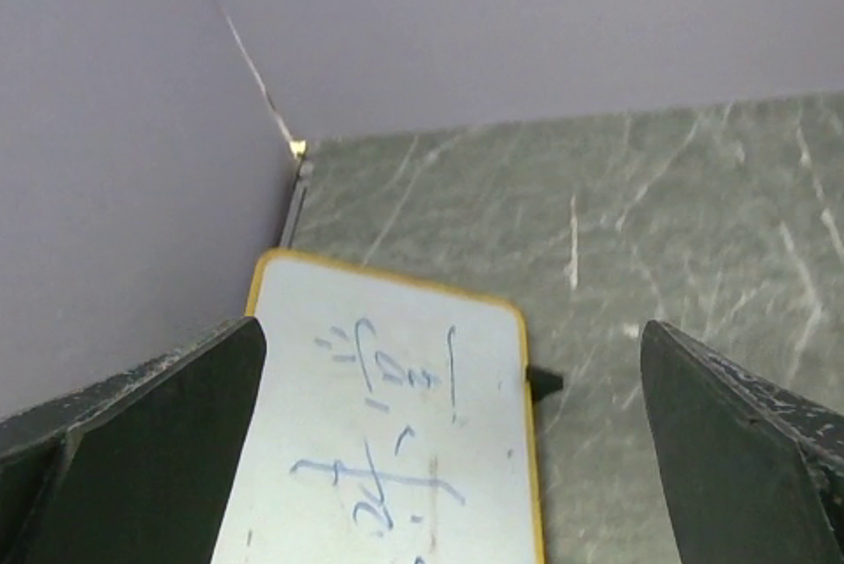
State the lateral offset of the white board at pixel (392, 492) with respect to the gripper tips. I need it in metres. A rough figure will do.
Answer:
0.06 metres left
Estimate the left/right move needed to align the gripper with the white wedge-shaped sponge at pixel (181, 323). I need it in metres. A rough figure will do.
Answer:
This photo doesn't show any white wedge-shaped sponge.
